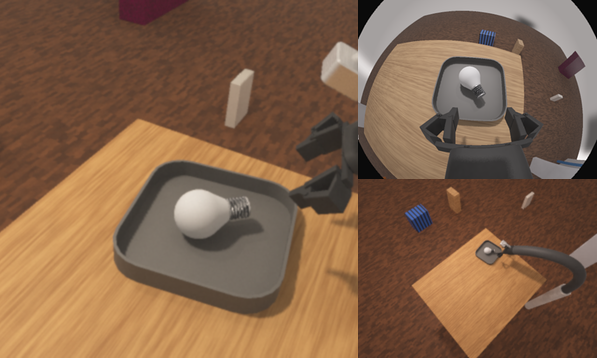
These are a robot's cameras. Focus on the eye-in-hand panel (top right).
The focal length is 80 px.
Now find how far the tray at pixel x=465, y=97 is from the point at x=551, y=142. ~1.834 m
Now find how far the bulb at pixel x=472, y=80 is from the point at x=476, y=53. ~0.153 m
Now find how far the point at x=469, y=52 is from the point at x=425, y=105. ~0.239 m
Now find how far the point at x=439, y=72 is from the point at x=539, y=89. ~1.607 m
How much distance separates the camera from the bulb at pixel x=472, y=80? ~0.181 m
